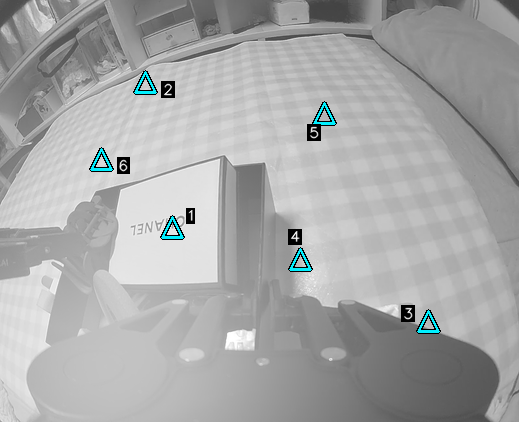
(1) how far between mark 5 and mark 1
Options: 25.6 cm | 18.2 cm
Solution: 25.6 cm
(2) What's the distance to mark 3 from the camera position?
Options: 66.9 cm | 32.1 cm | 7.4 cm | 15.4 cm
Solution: 15.4 cm
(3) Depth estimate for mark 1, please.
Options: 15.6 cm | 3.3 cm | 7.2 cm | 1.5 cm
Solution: 15.6 cm
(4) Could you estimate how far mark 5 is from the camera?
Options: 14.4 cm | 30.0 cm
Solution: 30.0 cm
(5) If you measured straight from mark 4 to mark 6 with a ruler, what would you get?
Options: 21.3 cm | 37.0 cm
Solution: 37.0 cm
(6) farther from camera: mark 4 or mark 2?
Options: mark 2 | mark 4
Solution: mark 2
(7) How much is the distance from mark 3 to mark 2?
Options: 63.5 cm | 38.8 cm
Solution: 63.5 cm
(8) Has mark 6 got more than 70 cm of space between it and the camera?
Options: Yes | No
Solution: No
